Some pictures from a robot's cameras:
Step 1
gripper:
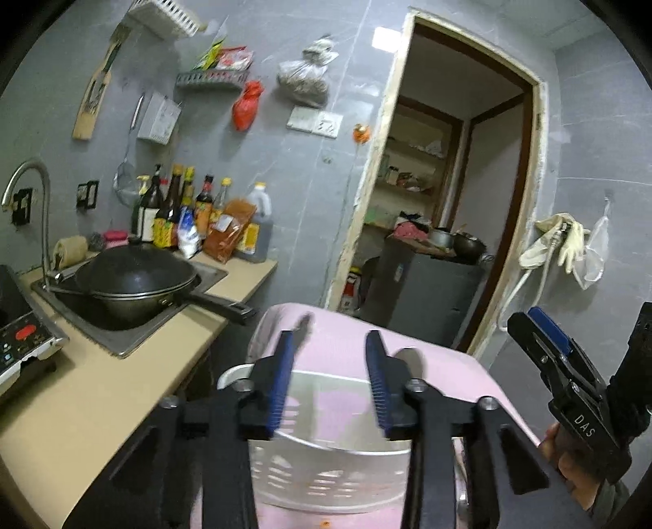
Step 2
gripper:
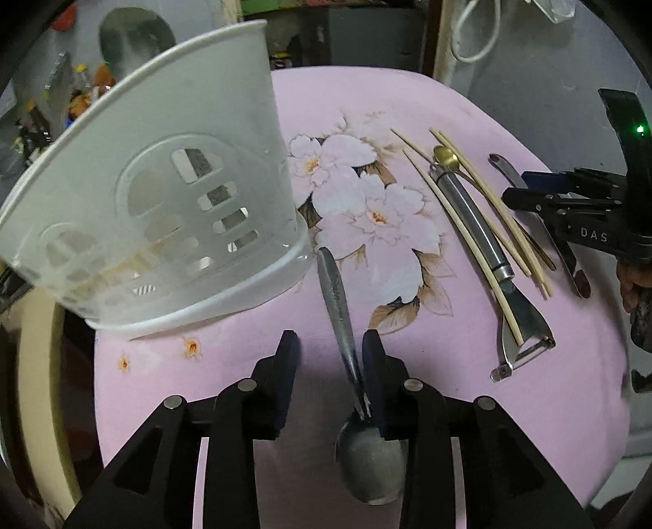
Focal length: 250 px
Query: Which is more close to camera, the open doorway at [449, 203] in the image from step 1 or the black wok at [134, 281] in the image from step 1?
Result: the black wok
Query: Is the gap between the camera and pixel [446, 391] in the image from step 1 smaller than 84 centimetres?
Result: yes
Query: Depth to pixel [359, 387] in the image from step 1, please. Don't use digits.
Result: nineteen centimetres
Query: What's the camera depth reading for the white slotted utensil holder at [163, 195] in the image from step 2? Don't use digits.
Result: seven centimetres
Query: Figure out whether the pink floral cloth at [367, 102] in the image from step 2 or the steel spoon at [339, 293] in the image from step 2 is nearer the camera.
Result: the steel spoon
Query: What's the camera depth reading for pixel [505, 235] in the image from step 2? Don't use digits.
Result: sixteen centimetres
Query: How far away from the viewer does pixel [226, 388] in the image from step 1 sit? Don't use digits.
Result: seven centimetres
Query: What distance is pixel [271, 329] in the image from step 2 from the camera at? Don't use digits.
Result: thirteen centimetres
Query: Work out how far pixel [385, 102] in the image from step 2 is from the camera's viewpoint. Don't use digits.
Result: twenty-five centimetres
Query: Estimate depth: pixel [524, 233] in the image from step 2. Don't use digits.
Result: sixteen centimetres
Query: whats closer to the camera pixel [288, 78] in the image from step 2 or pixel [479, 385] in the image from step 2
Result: pixel [479, 385] in the image from step 2
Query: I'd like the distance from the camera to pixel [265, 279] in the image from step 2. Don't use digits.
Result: thirteen centimetres
